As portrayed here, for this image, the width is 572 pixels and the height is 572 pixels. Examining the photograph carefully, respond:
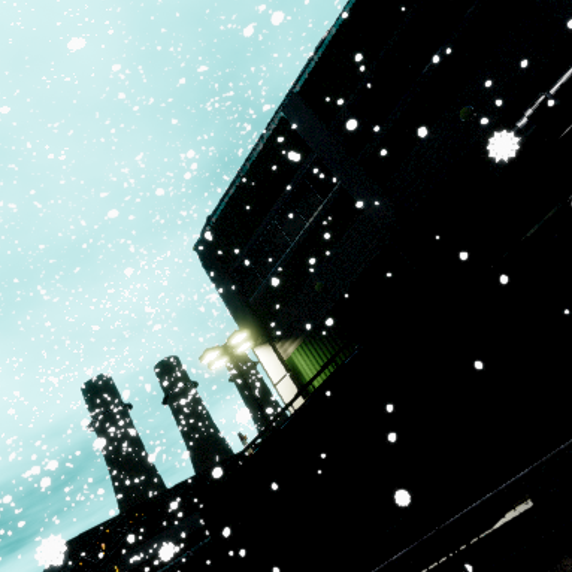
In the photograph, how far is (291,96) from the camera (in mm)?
17662

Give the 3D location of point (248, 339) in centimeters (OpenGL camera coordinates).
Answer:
(-145, -206, -2089)

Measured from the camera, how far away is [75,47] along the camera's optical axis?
14.0 feet

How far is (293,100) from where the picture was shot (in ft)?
57.9

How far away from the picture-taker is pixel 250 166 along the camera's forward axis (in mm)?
19981

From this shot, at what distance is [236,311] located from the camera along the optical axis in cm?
2123

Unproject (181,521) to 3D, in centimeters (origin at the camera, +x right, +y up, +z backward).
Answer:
(-746, -1701, -3982)

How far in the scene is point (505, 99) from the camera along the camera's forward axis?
41.1 feet

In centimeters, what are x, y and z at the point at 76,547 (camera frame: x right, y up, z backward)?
(-1313, -1625, -3529)

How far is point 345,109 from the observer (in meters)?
16.3

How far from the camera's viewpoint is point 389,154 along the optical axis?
15354 millimetres

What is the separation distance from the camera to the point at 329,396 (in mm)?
11689
